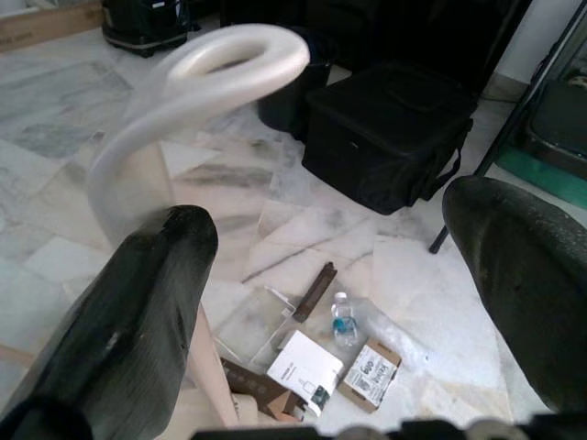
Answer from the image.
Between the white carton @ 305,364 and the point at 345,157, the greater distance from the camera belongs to the point at 345,157.
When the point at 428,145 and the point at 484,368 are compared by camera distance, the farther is the point at 428,145.
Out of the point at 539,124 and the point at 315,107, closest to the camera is the point at 539,124.
